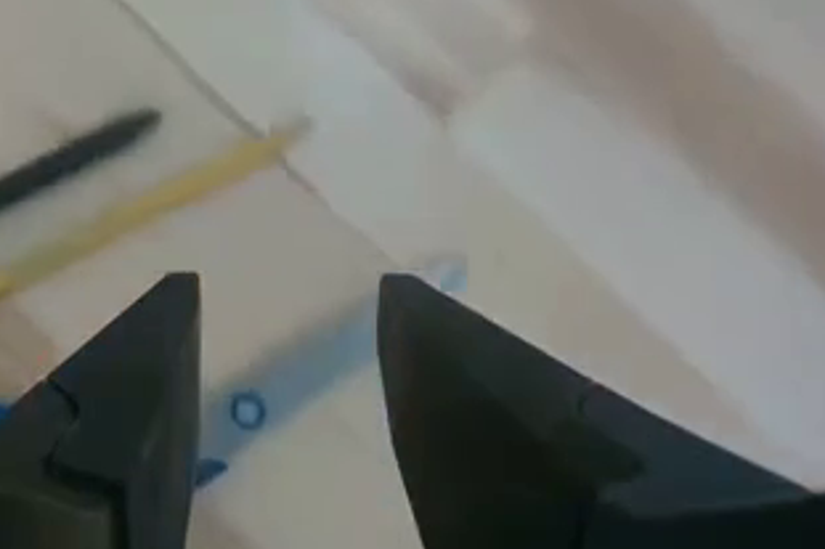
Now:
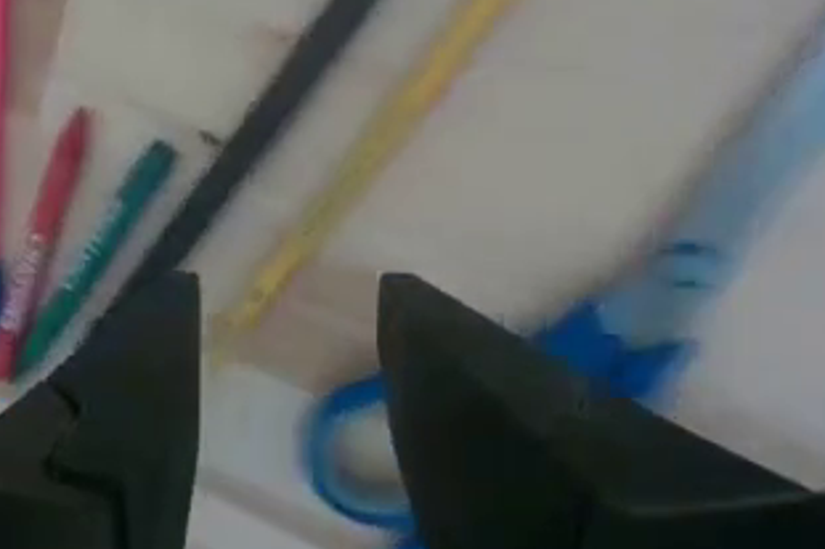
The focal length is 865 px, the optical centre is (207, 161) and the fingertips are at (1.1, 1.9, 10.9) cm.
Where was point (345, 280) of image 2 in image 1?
[19, 324]
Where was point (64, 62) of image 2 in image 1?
out of view
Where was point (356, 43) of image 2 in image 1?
[110, 160]
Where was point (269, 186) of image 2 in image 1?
out of view
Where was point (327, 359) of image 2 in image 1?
out of view
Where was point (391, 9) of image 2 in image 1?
[144, 149]
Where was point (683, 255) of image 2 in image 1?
[250, 404]
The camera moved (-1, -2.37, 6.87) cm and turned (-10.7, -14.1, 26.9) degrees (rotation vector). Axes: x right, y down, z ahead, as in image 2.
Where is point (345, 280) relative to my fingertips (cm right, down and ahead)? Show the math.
In image 1: (19, 324)
Lens distortion: small
Corrected for the turn = (19, 324) rotated by (10.7, 14.1, -26.9) degrees = (283, 181)
Disparity in y = 181 − 280 = -99 px
Pixels from centre = 181 − 161 = 20 px
Depth = (focal length × move down − pixels from centre × move ahead) ÷ disparity = (865 × (-2.37) − 20 × 6.87) ÷ (-99) = (-2050.05 − 137.4) ÷ (-99) = -2187.45 ÷ (-99) = 22.1 cm
Right of the camera = (x − centre x) × depth ÷ focal length = (345 − 207) × 22.1 ÷ 865 = 3.5 cm
Down from the camera = (y − centre y) × depth ÷ focal length = (280 − 161) × 22.1 ÷ 865 = 3.0 cm
Offset = (right, down, depth) − fingertips = (3.5, 3.0, 22.1) − (1.1, 1.9, 10.9) = (2.4, 1.1, 11.2) cm
Between the fingers? no
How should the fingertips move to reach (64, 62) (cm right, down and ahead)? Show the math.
In image 1: out of view, so can't triangulate
Depth ≈ 23.7 cm
Right of the camera = (x − centre x) × depth ÷ focal length = (64 − 207) × 23.7 ÷ 865 = -3.9 cm
Down from the camera = (y − centre y) × depth ÷ focal length = (62 − 161) × 23.7 ÷ 865 = -2.7 cm
Offset = (right, down, depth) − fingertips = (-3.9, -2.7, 23.7) − (1.1, 1.9, 10.9) = (-5.0, -4.6, 12.8) cm
Between the fingers? no
